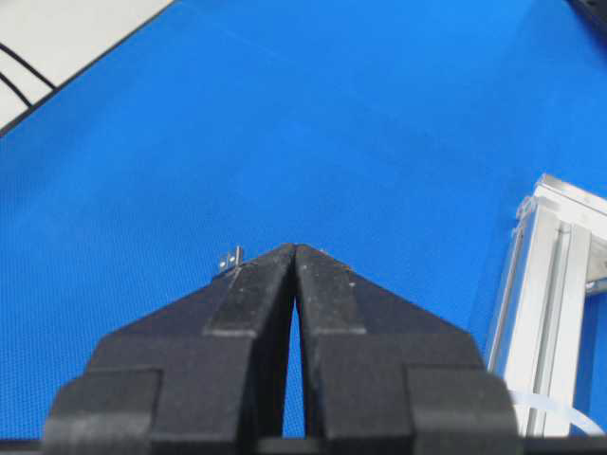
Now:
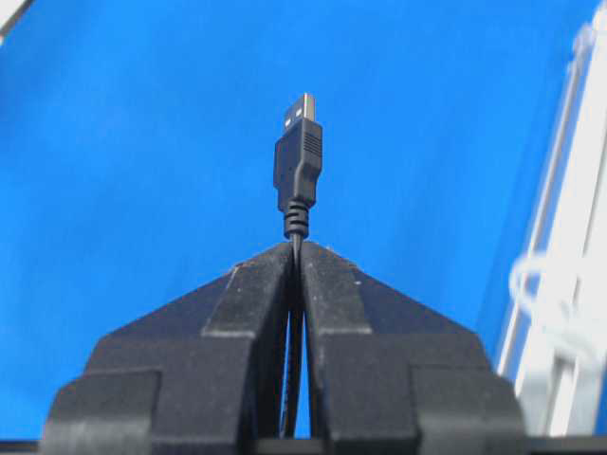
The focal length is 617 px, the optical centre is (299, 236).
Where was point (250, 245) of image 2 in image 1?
hidden
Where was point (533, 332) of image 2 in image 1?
out of view
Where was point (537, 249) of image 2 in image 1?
hidden
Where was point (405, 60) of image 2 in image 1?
[368, 207]
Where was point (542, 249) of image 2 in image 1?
hidden
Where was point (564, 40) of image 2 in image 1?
[509, 207]
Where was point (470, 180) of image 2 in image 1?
hidden
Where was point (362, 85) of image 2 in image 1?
[328, 225]
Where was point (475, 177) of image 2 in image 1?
hidden
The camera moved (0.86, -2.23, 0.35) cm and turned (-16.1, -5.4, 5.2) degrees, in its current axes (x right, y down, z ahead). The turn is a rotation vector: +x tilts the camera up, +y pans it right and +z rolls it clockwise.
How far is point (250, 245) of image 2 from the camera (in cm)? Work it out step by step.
Match in image 1: hidden, so can't triangulate
Depth ≈ 24.8 cm
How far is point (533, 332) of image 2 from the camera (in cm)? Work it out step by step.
Match in image 1: out of view, so can't triangulate
Depth ≈ 21.1 cm
